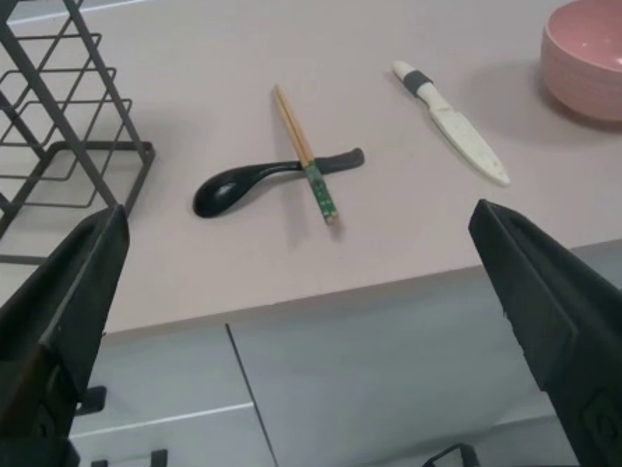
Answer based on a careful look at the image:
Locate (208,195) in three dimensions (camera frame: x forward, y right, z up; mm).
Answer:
(381, -87, 33)

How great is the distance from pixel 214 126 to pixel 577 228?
1.134 feet

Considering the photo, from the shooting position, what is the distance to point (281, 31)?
61.4 cm

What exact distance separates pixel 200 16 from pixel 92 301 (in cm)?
65.5

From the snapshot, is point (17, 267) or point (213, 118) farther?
point (213, 118)

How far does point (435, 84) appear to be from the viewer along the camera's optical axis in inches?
20.63

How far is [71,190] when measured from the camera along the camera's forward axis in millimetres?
408

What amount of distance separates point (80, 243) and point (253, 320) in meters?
0.27

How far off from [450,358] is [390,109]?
0.29m

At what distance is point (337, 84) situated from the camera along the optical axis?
0.53m

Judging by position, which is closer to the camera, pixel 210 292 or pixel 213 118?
pixel 210 292

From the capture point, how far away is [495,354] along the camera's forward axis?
56.8cm

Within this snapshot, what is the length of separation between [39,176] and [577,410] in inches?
18.26

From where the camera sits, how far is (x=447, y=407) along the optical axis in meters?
0.73

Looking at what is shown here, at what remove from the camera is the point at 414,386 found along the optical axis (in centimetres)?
59.7

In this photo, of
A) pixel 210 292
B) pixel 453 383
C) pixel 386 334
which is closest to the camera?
pixel 210 292

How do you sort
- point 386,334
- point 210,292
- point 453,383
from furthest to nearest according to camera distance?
1. point 453,383
2. point 386,334
3. point 210,292

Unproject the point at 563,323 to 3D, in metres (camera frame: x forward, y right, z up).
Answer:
(0.091, 0.047, -0.017)

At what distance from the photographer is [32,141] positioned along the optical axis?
41.2 cm

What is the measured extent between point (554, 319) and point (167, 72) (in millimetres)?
554

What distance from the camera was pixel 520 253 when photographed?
10.7 centimetres

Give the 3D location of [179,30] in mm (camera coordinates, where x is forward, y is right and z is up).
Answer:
(623, -184, 284)

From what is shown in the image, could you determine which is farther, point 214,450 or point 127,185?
point 214,450
